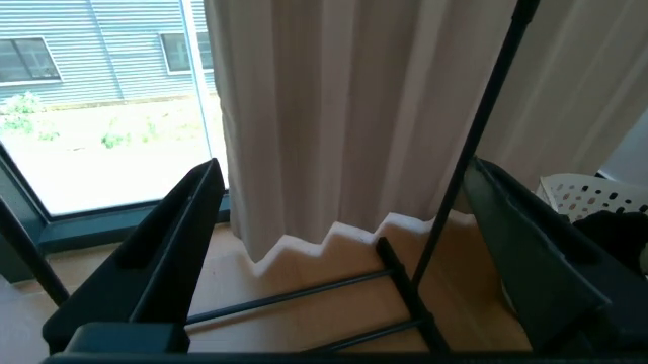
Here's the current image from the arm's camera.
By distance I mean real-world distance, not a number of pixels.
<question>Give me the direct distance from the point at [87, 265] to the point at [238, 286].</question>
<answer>About 45.3 cm, straight-line.</answer>
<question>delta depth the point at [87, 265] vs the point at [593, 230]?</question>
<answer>29.6 cm more distance.</answer>
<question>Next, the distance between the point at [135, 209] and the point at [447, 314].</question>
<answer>Close to 100.7 cm.</answer>
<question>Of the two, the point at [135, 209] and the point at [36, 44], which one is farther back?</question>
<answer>the point at [135, 209]</answer>
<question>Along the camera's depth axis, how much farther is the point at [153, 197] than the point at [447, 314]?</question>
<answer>15.6 cm, approximately.</answer>
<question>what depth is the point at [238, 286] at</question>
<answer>95.5 cm from the camera.</answer>
